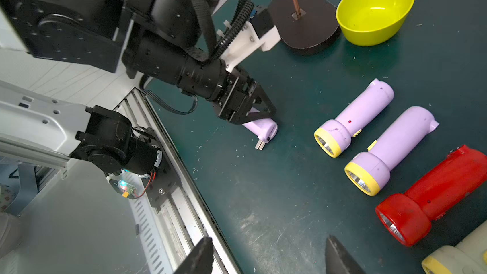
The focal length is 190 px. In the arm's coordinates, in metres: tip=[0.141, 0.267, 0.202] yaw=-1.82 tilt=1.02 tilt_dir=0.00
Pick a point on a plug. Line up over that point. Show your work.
Plug: pixel (260, 145)
Where the gripper would land: (321, 251)
Offset right in the image ≈ -0.084 m
Offset up in the image ≈ 0.154 m
Image right, in the arm's axes = (cos(yaw), sin(yaw)) = (cos(-1.82), sin(-1.82)) = (-0.247, -0.969)
Image up, in the arm's axes = (-sin(yaw), cos(yaw)) = (0.969, -0.247)
Move = offset right × image right + offset up × image up = -0.084 × (-0.247, -0.969) + 0.154 × (0.969, -0.247) = (0.170, 0.043) m
Target = tip + move = (0.141, 0.267) + (0.170, 0.043) = (0.311, 0.310) m
Distance to move = √(0.170² + 0.043²) = 0.175 m
Lined up to begin with (within 0.02 m)? 0.175 ≥ 0.02, so no
